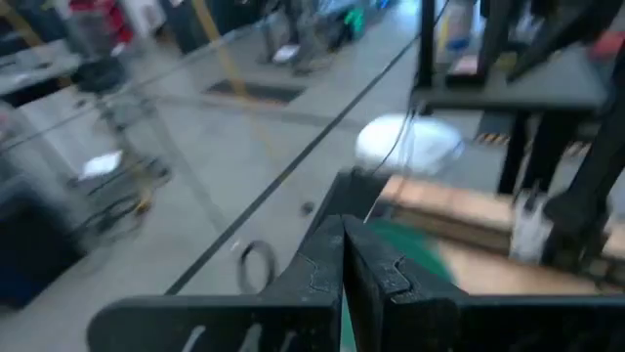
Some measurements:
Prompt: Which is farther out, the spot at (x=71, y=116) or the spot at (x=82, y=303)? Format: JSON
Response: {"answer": "spot at (x=71, y=116)"}

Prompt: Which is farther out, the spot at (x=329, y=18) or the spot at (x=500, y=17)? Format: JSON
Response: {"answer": "spot at (x=329, y=18)"}

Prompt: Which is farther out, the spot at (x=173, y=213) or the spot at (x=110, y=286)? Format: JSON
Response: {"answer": "spot at (x=173, y=213)"}

